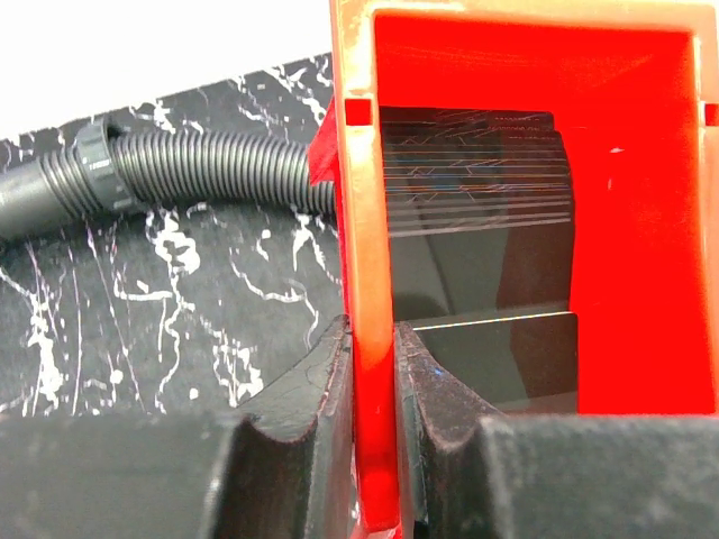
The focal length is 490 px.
i need the depth for the spot at pixel column 73, row 426
(A) 1.6 centimetres
(B) 0.4 centimetres
(C) 0.8 centimetres
(D) 3.4 centimetres
(D)
i need the depth for the spot at pixel column 389, row 500
(A) 18.3 centimetres
(B) 12.2 centimetres
(C) 5.5 centimetres
(D) 8.2 centimetres
(B)
i need the depth for the spot at pixel column 362, row 198
(A) 6.7 centimetres
(B) 3.7 centimetres
(C) 21.1 centimetres
(D) 11.9 centimetres
(D)
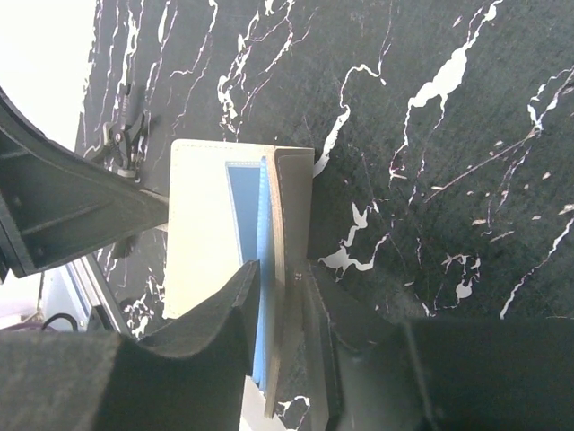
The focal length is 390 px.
i need the depth for the spot at pixel column 39, row 160
(A) 35.6 centimetres
(B) 19.5 centimetres
(B)
i need the depth for the spot at pixel column 45, row 39
(A) 21.5 centimetres
(B) 43.2 centimetres
(B)
i need the depth for the spot at pixel column 264, row 337
(A) 3.7 centimetres
(B) 14.8 centimetres
(C) 7.4 centimetres
(B)
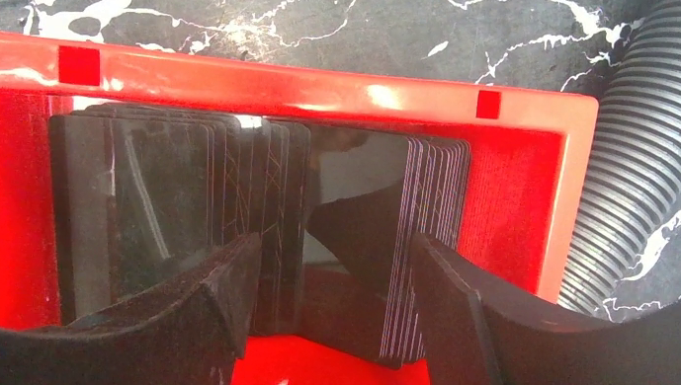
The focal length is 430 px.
i need the depth for the spot at pixel column 88, row 252
(A) 9.7 centimetres
(B) 15.3 centimetres
(C) 38.7 centimetres
(D) 24.4 centimetres
(B)
i need the depth for the spot at pixel column 544, row 324
(A) 13.8 centimetres
(B) 6.6 centimetres
(C) 28.9 centimetres
(B)
i need the depth for the spot at pixel column 562, row 146
(A) 11.8 centimetres
(B) 6.4 centimetres
(A)
